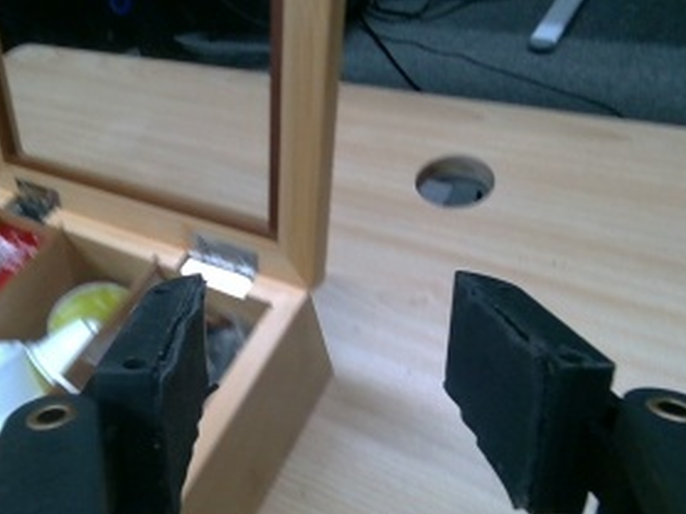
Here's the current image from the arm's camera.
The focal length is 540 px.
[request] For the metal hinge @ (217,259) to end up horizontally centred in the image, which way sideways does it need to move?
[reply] right
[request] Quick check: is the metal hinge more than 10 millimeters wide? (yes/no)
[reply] yes
